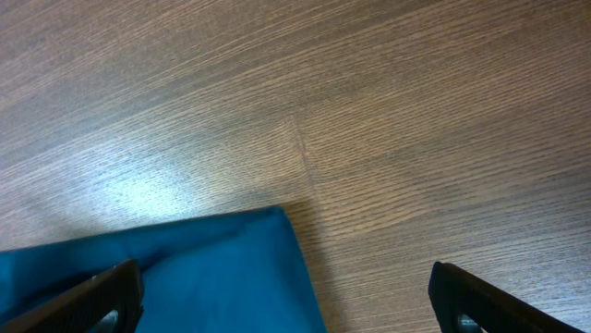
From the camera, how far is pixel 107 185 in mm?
263

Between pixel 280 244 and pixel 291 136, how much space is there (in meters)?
0.083

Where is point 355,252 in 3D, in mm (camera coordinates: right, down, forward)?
(48, 66, 225)

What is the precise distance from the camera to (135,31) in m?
0.251

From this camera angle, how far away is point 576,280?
0.199m

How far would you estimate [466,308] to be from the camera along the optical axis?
0.254 feet

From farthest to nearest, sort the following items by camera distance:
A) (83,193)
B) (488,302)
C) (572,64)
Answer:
(83,193)
(572,64)
(488,302)

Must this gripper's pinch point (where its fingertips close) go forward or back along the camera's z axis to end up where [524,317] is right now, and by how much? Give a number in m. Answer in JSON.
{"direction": "back", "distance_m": 0.034}

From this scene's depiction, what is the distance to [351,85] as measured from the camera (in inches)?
8.68

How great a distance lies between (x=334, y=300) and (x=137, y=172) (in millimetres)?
195

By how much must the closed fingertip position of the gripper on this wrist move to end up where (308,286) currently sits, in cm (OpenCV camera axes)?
(1.3, 5.7, 13.4)

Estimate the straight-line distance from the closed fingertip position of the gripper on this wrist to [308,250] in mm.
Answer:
141

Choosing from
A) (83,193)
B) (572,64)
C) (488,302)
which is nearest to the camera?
(488,302)

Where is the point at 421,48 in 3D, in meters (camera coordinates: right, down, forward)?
(0.091, -0.082, 0.210)

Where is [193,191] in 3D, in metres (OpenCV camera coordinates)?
(-0.082, 0.022, 0.248)

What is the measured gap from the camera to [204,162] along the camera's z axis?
24.5cm

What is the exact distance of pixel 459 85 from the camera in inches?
8.14

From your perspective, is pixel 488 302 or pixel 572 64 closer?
pixel 488 302

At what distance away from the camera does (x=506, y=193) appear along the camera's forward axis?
0.204 m

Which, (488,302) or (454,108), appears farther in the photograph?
(454,108)

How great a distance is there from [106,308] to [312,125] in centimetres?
17.7

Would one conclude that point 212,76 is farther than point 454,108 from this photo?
Yes

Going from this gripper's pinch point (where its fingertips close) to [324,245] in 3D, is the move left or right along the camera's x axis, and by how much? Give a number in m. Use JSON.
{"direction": "right", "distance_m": 0.025}

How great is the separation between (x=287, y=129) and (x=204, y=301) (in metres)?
0.155

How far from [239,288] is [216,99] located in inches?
5.97

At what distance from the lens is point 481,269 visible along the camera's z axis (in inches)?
8.25

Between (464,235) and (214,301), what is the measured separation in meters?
0.198
